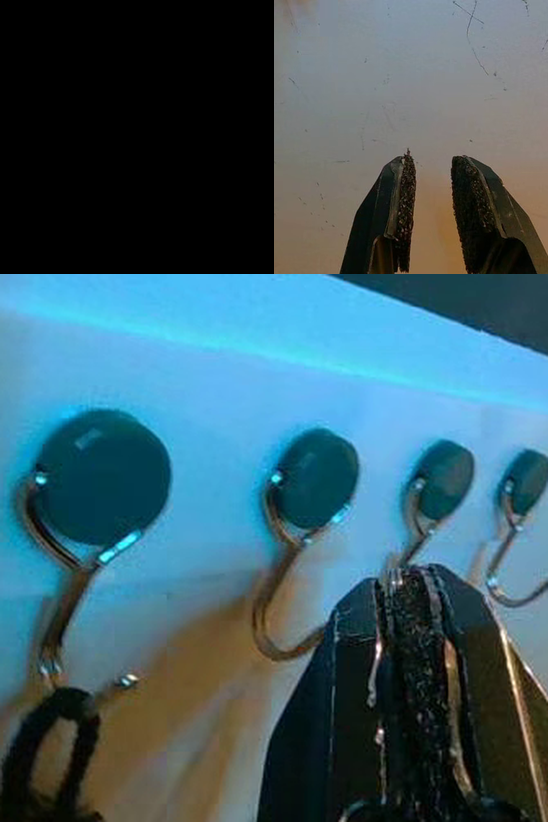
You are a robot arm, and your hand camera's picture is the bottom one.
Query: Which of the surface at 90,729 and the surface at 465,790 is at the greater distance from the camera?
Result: surface at 90,729
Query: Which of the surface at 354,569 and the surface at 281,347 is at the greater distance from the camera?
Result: surface at 354,569
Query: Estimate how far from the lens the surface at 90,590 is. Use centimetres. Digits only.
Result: 9.2
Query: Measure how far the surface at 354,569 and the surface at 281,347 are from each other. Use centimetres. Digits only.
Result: 5.0
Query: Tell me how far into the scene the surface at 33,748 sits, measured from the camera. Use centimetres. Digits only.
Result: 9.5
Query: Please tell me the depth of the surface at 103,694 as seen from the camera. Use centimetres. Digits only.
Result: 9.8
